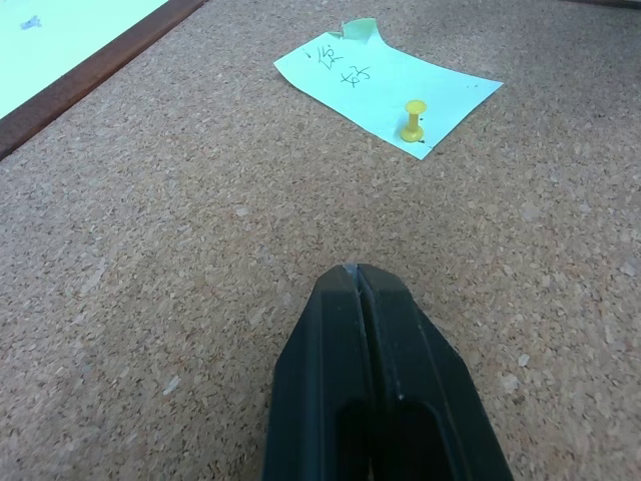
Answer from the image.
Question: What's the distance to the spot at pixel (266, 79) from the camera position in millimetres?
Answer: 163

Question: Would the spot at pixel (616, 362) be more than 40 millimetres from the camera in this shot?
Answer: Yes

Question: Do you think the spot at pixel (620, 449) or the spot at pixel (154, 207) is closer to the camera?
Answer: spot at pixel (620, 449)

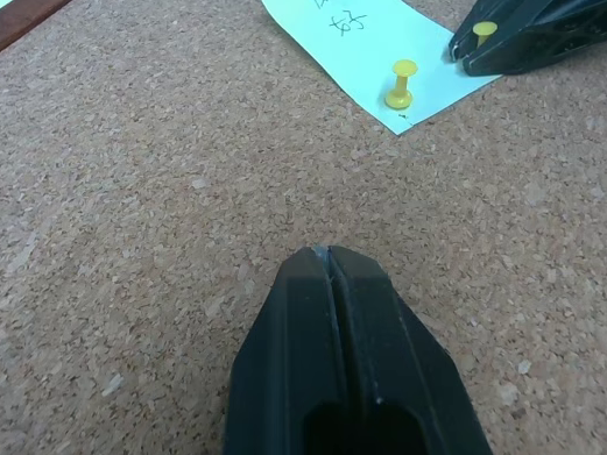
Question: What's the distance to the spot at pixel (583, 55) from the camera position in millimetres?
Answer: 151

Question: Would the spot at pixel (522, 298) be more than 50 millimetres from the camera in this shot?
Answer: Yes

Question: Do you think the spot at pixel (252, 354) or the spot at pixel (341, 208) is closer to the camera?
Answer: spot at pixel (252, 354)

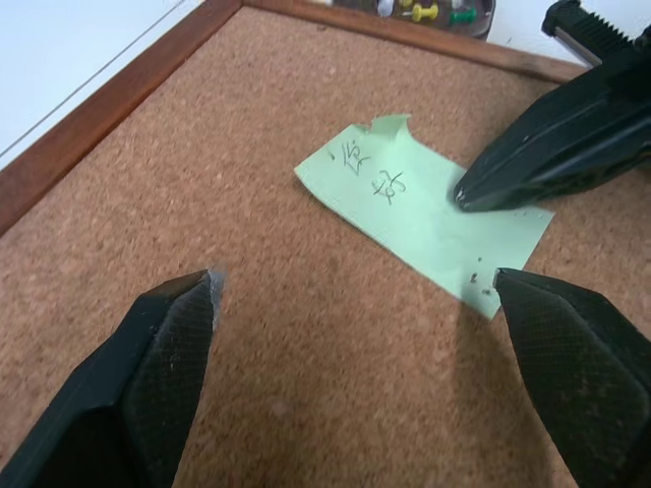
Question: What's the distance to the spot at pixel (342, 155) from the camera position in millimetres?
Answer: 144

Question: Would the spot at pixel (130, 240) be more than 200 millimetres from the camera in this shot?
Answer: No

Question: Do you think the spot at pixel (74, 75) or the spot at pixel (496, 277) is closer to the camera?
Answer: spot at pixel (496, 277)

